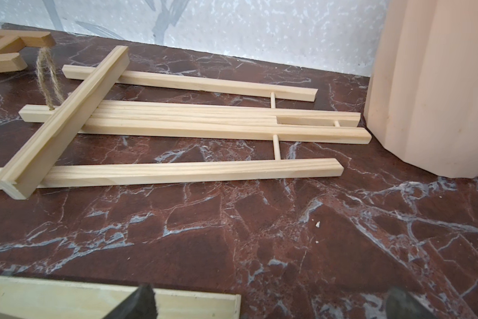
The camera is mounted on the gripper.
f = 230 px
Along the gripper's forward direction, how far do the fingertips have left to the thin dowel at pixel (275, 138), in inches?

7.2 in.

